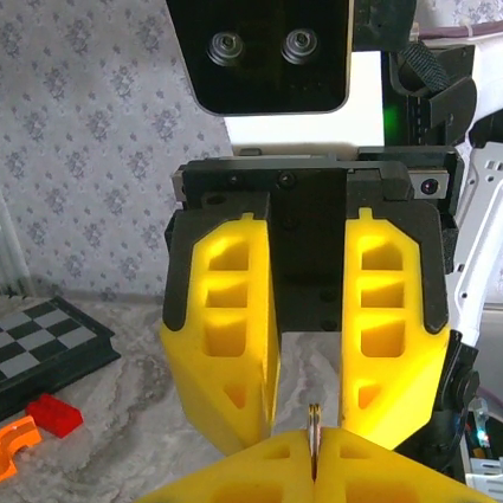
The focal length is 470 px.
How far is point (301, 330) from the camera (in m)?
0.179
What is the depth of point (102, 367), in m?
0.657
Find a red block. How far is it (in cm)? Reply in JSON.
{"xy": [51, 413], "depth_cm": 54.7}
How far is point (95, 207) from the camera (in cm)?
82.5
